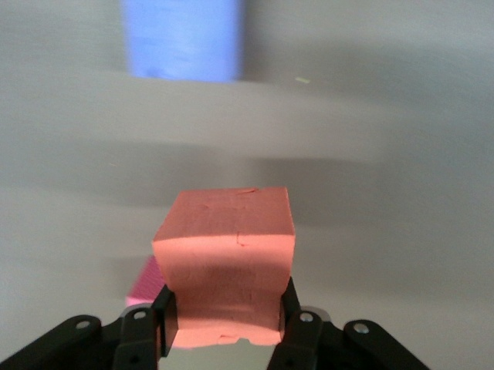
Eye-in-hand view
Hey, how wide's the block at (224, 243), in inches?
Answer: Approx. 2.3in.
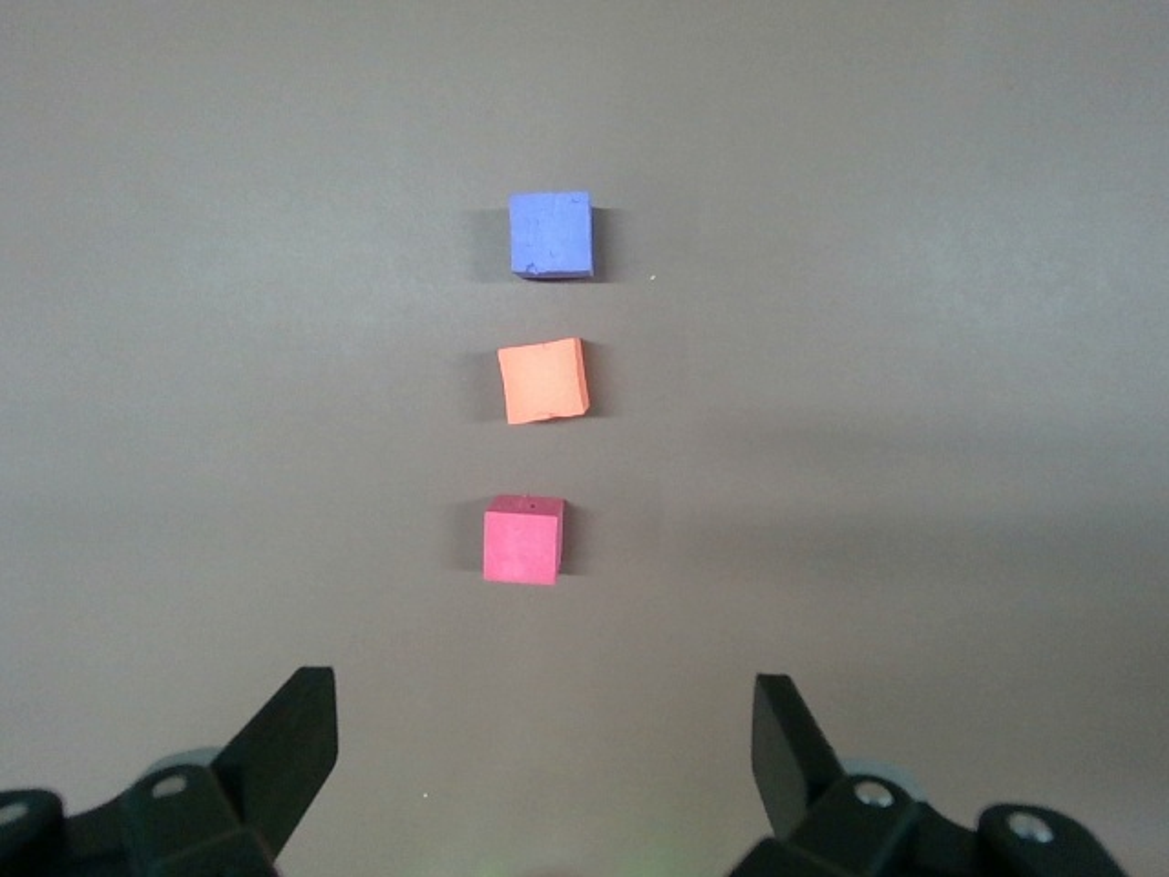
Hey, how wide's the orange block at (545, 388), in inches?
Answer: Approx. 2.5in.
